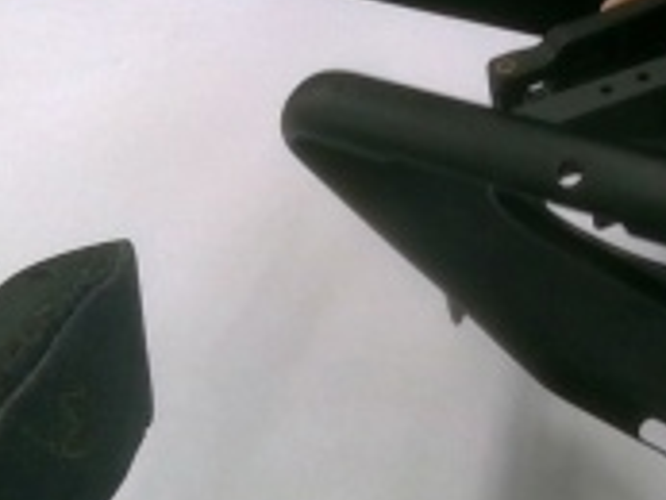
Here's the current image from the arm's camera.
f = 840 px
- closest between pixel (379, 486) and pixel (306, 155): Pixel (306, 155).
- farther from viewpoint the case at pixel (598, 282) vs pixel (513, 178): The case at pixel (598, 282).
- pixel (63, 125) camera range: 38.5 centimeters.
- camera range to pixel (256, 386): 27.5 centimeters.
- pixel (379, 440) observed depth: 26.2 centimeters.
